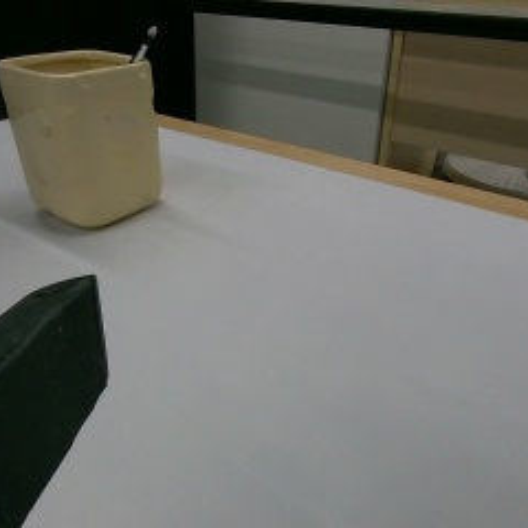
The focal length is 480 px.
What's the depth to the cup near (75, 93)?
Close to 29.5 centimetres.
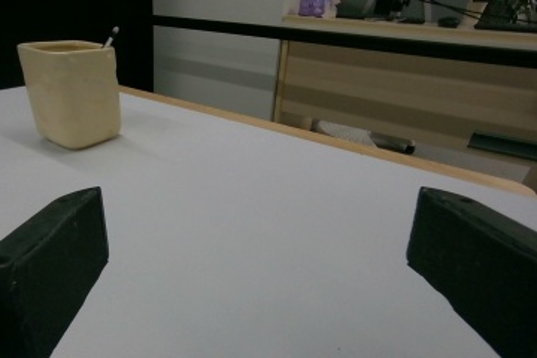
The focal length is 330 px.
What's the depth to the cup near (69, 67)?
Close to 33.1 centimetres.
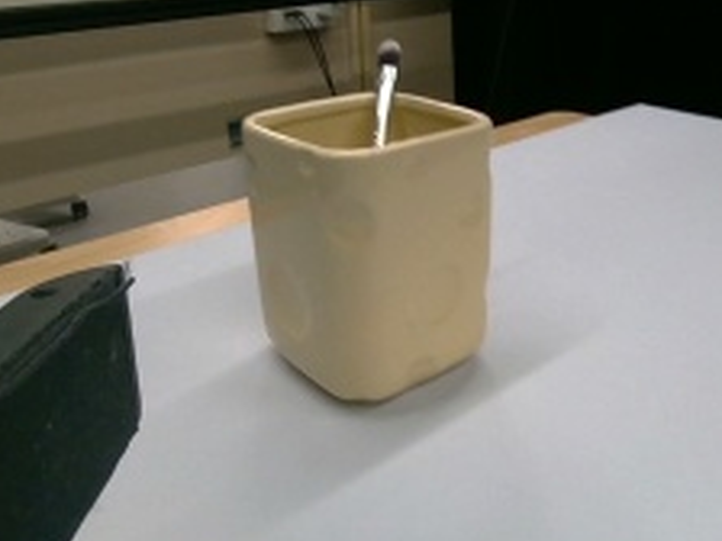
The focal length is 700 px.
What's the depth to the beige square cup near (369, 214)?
Close to 24.5 centimetres.
